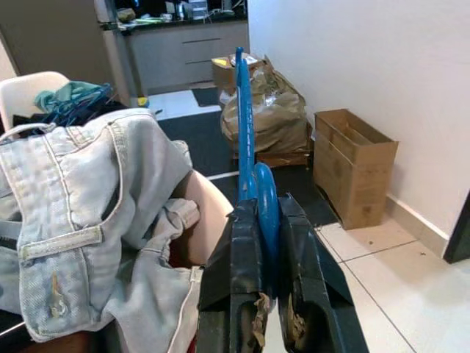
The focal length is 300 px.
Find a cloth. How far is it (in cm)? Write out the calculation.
Position in the image: (89, 187)
Opposite edges: (95, 119), (95, 329)
Size in pixels = 329 - 119 = 210 px
Real size: about 15.9 cm
Depth = focal length * real size / size in pixels = 300 * 15.9 / 210 = 22.7 cm
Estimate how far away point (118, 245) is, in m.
0.213
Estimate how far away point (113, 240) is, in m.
0.209
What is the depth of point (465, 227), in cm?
97.3
